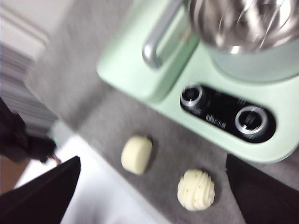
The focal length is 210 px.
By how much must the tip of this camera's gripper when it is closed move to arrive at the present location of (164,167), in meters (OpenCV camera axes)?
(0.019, 0.068, 0.240)

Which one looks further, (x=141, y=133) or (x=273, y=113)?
(x=141, y=133)

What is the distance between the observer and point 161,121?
1.302 feet

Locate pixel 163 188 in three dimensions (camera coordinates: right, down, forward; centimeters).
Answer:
(1.7, 12.9, 35.2)

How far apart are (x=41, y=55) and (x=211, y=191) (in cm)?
72.5

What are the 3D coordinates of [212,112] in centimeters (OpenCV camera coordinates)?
(8.1, 0.2, 29.0)

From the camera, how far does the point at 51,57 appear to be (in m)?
0.702

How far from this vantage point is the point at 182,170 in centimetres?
34.5

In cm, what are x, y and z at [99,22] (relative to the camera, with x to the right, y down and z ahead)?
(-15.9, -26.2, 62.3)

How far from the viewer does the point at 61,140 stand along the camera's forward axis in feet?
1.745

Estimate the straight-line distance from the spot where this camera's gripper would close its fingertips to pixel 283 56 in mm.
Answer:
181

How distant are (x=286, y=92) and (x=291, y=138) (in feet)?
0.186

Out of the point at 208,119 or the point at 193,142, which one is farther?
the point at 193,142

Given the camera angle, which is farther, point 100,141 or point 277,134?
point 100,141

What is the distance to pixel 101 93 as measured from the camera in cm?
51.1

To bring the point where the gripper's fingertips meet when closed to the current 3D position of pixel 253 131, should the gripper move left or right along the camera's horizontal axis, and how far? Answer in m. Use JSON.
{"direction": "right", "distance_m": 0.113}

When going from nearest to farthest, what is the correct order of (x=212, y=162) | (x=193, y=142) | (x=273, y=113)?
(x=273, y=113)
(x=212, y=162)
(x=193, y=142)

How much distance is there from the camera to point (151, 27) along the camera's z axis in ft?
1.195

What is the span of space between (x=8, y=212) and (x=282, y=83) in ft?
0.942

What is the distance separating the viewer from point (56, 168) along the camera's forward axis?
0.104 meters

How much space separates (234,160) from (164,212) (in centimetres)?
26.6

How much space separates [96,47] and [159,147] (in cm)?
35.9

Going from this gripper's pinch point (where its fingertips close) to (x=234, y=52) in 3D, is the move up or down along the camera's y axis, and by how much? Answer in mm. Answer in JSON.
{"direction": "up", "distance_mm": 92}

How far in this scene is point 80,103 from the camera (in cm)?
54.2

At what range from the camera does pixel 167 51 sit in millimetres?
318

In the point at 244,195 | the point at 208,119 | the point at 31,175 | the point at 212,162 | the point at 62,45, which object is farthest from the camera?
the point at 62,45

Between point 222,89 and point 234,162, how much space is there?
0.203 meters
